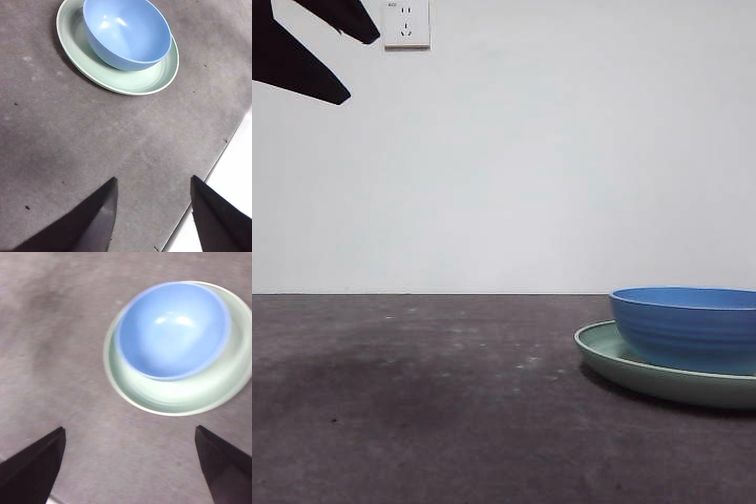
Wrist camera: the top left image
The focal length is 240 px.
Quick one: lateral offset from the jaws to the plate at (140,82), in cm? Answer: 2.5 cm left.
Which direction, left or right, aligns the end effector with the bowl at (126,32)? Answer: Left.
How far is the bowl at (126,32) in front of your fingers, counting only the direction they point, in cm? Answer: 33.7 cm.
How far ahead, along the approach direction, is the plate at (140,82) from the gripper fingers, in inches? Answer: 11.1 in.
